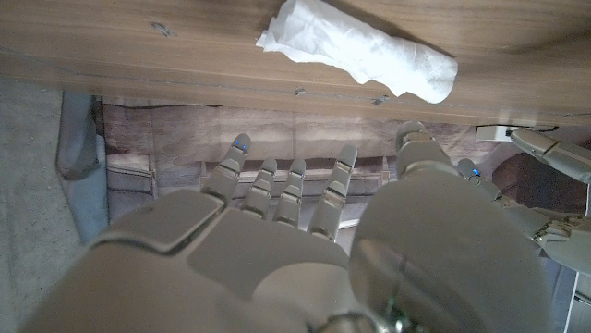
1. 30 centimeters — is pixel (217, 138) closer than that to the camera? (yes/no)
no
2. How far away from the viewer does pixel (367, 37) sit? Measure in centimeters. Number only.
15.4
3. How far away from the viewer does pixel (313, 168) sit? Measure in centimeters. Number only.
69.3
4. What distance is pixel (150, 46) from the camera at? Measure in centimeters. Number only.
24.3
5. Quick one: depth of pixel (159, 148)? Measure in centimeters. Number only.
68.2
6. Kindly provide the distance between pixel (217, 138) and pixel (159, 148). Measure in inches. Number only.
7.9
